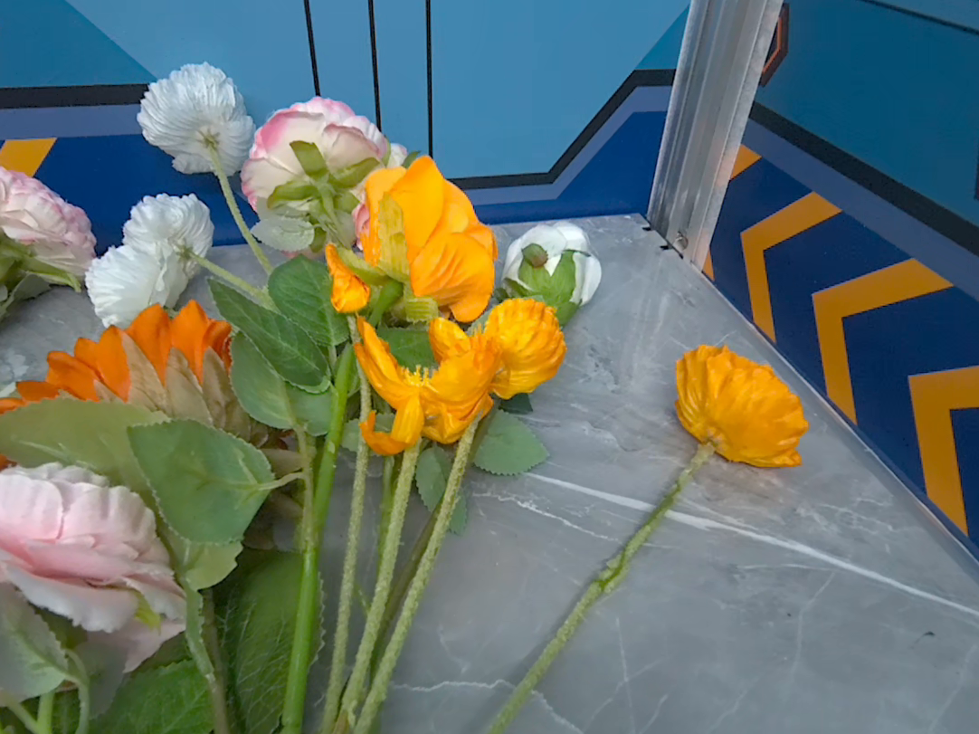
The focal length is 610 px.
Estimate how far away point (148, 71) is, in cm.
36.1
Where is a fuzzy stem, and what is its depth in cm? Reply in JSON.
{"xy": [608, 579], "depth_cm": 22.6}
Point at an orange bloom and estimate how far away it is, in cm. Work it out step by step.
Location: (741, 410)
Endpoints: (677, 393), (806, 421)
Apparent size = √((806 − 677)² + (421 − 393)²) = 132 px
Real size ≈ 5.2 cm
Depth = focal length × real size ÷ apparent size = 610 × 5.2 ÷ 132 = 24.0 cm
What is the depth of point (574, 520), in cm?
24.7
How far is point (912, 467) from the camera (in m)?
0.333
